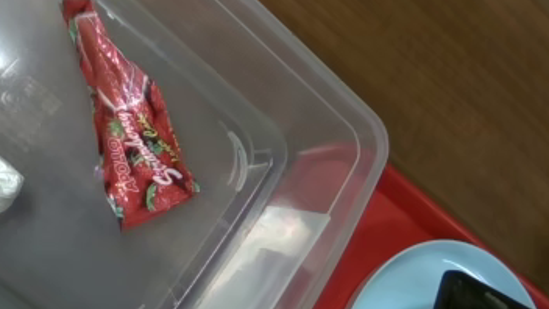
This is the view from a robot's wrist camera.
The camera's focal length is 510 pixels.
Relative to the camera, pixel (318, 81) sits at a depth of 252 millimetres.
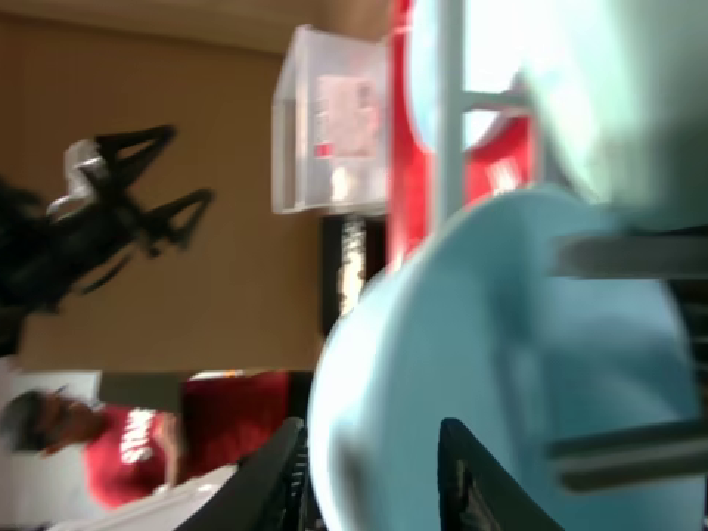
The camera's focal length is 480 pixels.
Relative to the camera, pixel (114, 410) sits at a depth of 1511 millimetres.
